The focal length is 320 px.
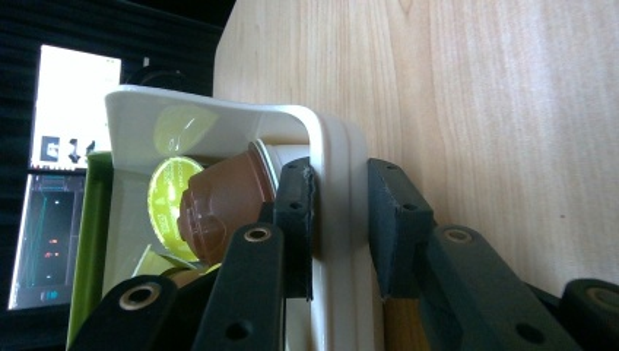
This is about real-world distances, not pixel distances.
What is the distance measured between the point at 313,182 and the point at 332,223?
0.041 ft

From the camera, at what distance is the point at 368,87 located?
168 mm

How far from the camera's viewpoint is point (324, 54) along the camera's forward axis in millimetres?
214

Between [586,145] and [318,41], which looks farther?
[318,41]

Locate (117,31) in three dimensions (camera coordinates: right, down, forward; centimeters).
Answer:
(-106.1, -79.6, 173.6)

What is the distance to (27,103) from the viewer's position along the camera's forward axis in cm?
156.5

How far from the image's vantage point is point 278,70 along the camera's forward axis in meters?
0.292

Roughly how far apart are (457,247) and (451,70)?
0.084 meters

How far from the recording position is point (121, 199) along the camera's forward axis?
194 millimetres

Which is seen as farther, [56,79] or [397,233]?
[56,79]

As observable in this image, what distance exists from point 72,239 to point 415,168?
1950 millimetres

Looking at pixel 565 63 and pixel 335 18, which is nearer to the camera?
pixel 565 63

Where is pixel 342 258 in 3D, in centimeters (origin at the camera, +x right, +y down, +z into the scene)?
(0.9, 2.3, 8.8)

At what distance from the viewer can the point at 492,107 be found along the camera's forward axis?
0.350ft

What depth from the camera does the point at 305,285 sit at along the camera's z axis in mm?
77

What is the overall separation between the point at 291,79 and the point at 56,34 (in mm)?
1998

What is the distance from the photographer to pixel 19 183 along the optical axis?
1.536 meters

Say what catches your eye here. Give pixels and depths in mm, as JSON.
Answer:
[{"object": "lit monitor", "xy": [57, 182], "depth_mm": 1586}, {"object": "brown capsule", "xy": [222, 201], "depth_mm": 112}]
